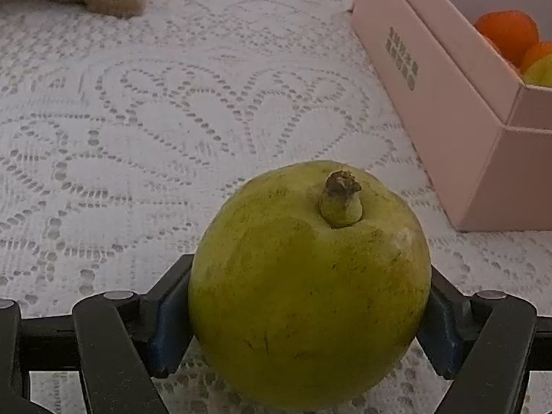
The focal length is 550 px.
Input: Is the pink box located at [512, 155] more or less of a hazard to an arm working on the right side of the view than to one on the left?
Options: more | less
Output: more
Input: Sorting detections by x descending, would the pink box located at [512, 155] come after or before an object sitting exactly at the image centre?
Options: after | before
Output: before
